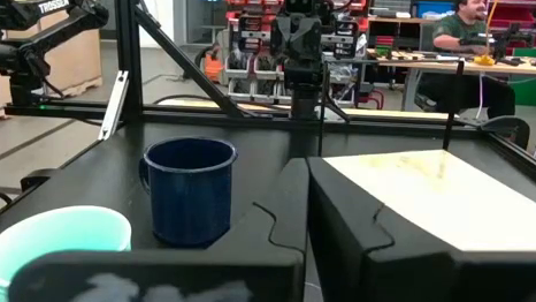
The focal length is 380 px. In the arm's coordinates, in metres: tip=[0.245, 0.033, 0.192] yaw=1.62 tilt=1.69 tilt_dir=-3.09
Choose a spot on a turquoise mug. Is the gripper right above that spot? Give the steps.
Turquoise mug: at (84, 227)
Where the gripper would land: below the image
Error right in the image ≈ -0.147 m
Error up in the image ≈ 0.147 m
Image right, in the arm's axes = (cos(yaw), sin(yaw)) = (cos(1.62), sin(1.62)) = (-0.049, 0.999)
Image up, in the arm's axes = (-sin(yaw), cos(yaw)) = (-0.999, -0.049)
Move = error right × image right + error up × image up = -0.147 × (-0.049, 0.999) + 0.147 × (-0.999, -0.049) = (-0.140, -0.154) m
Goal = tip + move = (0.245, 0.033) + (-0.140, -0.154) = (0.105, -0.121) m
Length of the move = √((-0.140)² + (-0.154)²) = 0.208 m
Lined up (within 0.02 m)? 0.208 ≥ 0.02, so no
